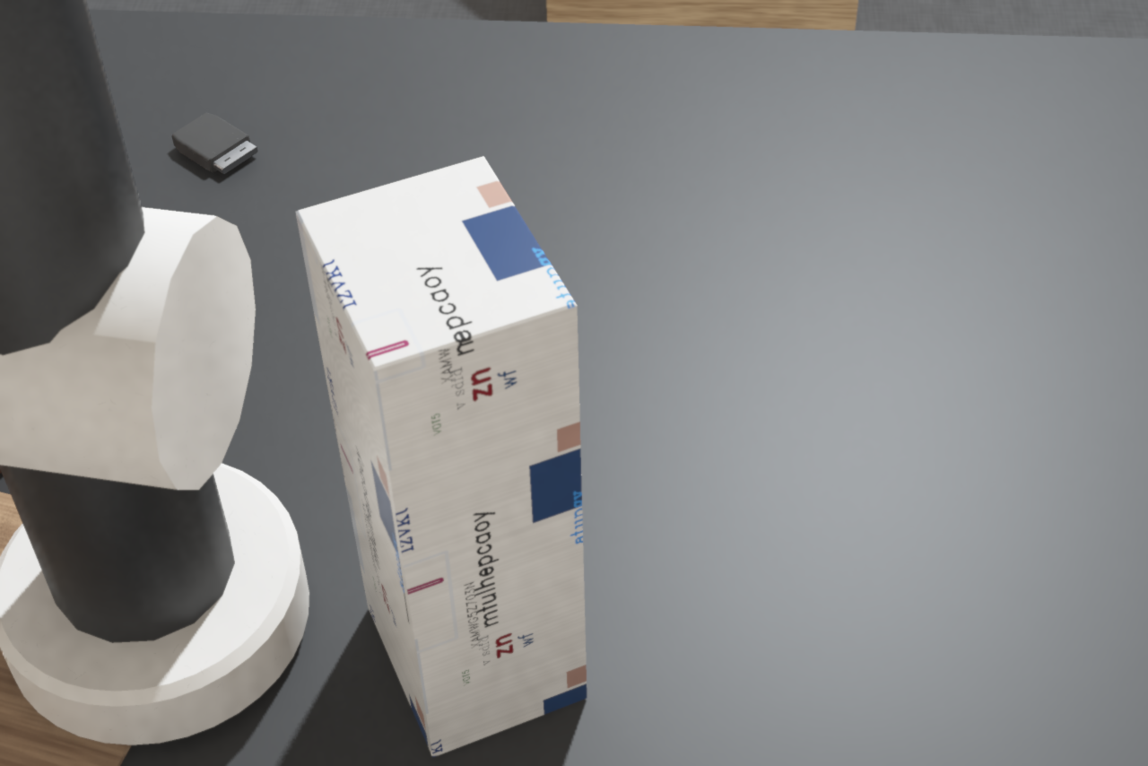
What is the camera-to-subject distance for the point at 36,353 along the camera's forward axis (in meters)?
0.535

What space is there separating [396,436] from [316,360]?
0.941ft

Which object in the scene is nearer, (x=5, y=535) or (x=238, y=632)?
(x=238, y=632)

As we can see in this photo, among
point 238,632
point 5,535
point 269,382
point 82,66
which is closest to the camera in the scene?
point 82,66

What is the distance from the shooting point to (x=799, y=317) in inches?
32.02

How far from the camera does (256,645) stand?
653mm

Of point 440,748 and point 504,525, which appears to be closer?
point 504,525

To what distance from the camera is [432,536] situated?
22.20 inches

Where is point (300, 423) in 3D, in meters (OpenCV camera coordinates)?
(-0.122, 0.018, 0.774)

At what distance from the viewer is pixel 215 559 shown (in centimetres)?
65.2

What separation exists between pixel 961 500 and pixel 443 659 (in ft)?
0.818

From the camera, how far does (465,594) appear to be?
593 mm

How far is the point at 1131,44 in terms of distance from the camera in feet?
3.122

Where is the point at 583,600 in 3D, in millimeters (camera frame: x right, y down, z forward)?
(3, 79, 626)

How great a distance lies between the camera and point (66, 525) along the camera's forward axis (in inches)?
23.59

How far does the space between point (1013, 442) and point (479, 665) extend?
27.3cm
